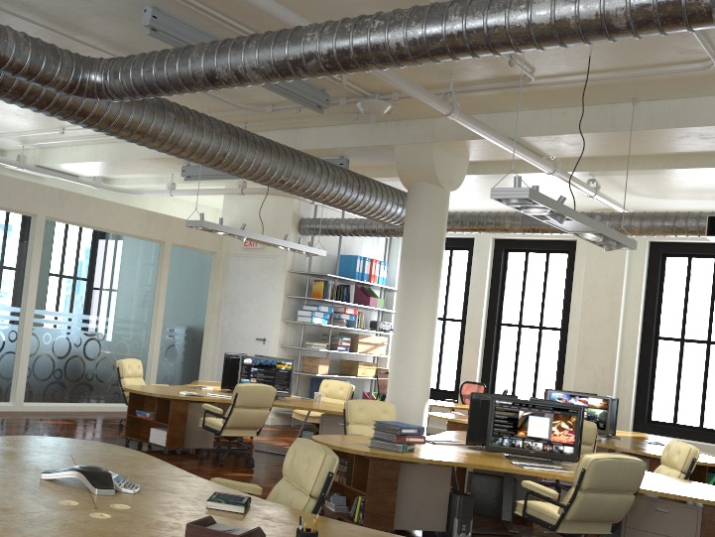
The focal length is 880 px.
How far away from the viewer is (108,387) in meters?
14.3

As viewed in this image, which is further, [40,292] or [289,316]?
[289,316]

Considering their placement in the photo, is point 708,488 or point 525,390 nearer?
point 708,488

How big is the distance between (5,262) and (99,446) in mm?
7613

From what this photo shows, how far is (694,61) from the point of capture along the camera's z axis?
8642 millimetres

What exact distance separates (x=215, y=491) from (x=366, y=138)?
7454mm

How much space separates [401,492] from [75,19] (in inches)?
210

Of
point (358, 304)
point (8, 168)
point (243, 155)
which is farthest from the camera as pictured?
point (358, 304)

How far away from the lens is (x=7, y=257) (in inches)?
489

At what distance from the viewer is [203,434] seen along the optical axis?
11065 millimetres

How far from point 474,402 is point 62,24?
5436mm

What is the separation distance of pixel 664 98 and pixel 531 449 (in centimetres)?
389

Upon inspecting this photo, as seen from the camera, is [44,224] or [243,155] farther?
[44,224]

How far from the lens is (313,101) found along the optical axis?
32.7ft

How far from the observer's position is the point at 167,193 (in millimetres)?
16459

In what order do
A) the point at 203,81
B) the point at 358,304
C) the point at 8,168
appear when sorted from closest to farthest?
the point at 203,81 < the point at 8,168 < the point at 358,304

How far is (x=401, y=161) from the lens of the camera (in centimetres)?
1137

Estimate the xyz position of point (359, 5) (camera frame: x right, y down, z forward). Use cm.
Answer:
(0, -220, 759)

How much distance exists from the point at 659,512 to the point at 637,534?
26 cm

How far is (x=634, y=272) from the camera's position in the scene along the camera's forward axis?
16.7 metres

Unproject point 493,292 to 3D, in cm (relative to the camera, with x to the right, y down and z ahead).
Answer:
(255, 47, 1813)

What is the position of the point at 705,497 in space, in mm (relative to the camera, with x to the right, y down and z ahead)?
(2659, 1806, 7658)

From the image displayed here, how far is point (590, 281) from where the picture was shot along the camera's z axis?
55.2 feet
